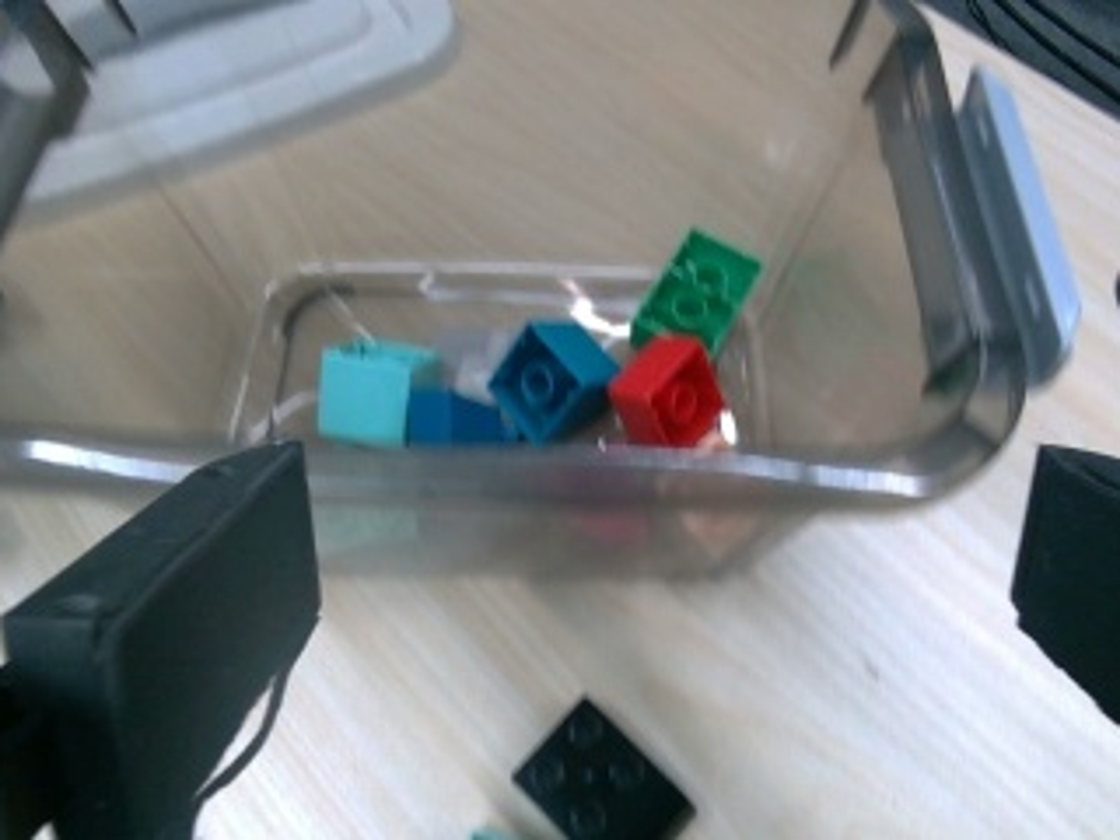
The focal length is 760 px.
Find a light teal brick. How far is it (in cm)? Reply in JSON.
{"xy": [365, 390], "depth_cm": 25.7}
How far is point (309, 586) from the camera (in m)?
0.09
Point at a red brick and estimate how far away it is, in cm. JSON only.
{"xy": [666, 390], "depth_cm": 25.9}
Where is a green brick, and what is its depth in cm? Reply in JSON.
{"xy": [698, 285], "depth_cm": 28.7}
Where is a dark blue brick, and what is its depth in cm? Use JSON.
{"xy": [554, 376], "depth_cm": 26.5}
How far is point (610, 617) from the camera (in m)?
0.26
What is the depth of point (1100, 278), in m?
0.33
